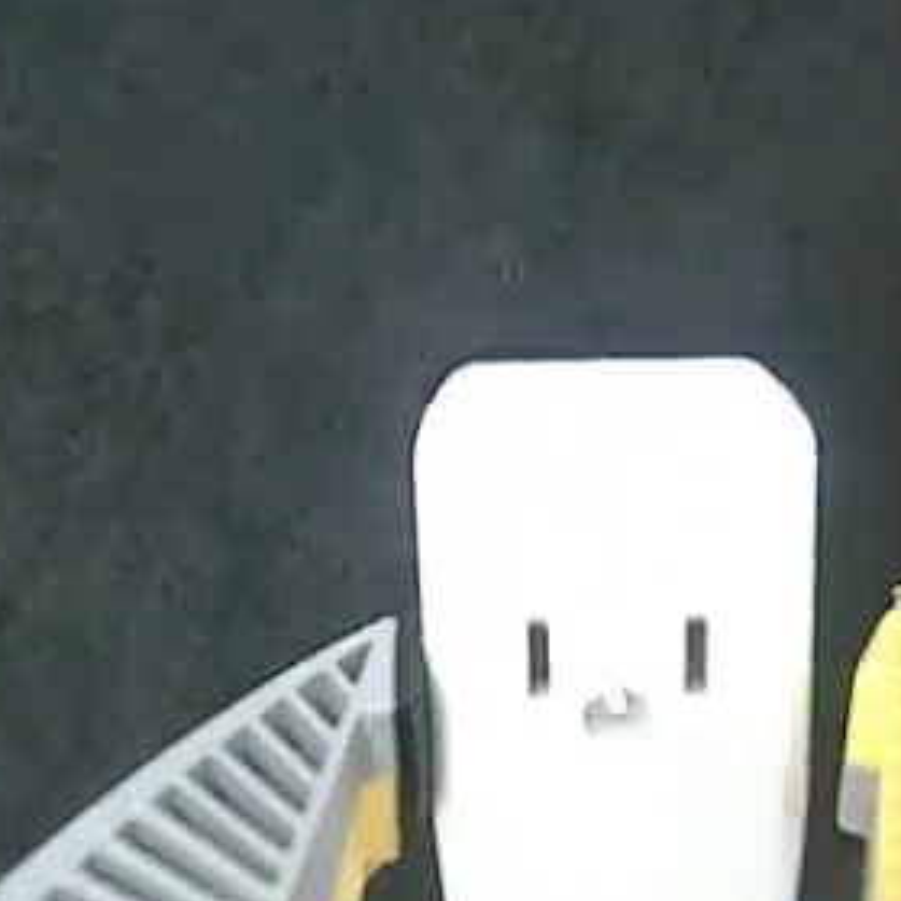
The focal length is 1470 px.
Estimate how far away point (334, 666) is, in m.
0.117
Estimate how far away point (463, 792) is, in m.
0.113
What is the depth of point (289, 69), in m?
0.121
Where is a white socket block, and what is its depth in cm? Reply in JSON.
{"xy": [611, 505], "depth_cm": 10.5}
